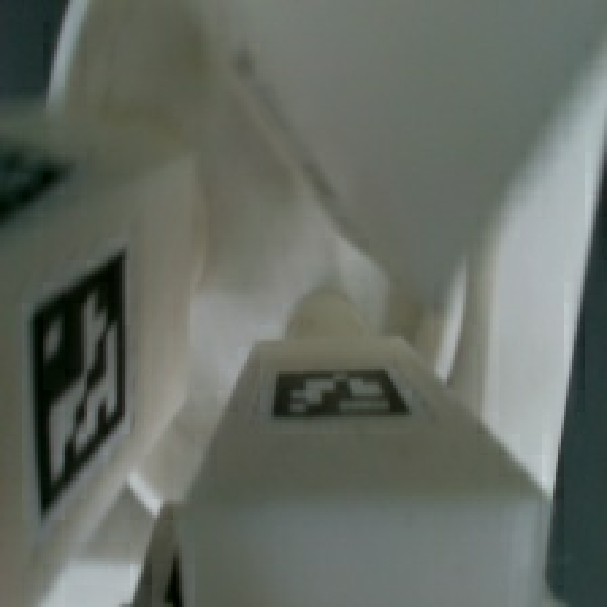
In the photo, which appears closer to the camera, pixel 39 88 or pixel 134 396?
pixel 134 396

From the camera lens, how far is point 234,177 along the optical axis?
0.122m

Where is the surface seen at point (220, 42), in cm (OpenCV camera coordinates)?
(-2.3, -3.9, 11.5)

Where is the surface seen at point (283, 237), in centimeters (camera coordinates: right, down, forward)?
(-0.7, -1.0, 12.5)

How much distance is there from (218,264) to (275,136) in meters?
0.028

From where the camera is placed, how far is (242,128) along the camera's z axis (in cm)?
12.0

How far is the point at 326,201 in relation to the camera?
120 millimetres

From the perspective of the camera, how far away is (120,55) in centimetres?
11.7

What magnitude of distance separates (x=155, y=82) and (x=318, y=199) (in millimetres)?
48

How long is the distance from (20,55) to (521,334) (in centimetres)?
14.2

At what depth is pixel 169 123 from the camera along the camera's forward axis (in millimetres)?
120

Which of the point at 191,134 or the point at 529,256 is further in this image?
the point at 191,134

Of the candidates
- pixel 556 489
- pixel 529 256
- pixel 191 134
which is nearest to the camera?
pixel 529 256

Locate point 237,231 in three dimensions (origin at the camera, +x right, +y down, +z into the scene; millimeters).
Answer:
(-21, -11, 125)

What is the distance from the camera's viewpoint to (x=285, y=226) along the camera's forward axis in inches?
4.89

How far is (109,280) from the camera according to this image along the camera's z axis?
9.1cm

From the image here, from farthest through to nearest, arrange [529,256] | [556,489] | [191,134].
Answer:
1. [556,489]
2. [191,134]
3. [529,256]

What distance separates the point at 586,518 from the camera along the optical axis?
0.477 feet

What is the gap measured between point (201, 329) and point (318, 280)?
37 mm

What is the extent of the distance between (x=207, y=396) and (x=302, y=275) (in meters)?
0.039

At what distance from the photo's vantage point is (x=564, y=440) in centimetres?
13.9
